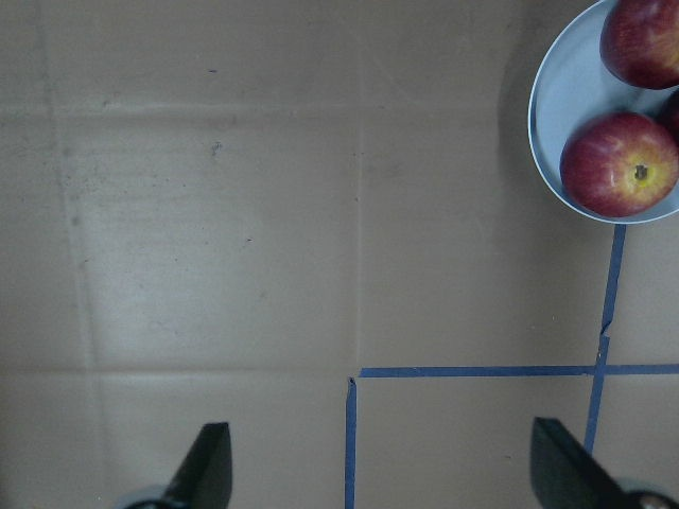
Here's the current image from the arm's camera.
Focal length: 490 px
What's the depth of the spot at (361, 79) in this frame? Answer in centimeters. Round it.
39 cm
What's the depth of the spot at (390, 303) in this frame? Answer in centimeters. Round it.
44 cm
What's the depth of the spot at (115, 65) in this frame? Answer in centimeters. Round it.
39 cm
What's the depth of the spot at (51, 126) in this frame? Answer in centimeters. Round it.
40 cm
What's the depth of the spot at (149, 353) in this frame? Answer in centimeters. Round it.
45 cm
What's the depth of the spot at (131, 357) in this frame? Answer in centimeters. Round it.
45 cm
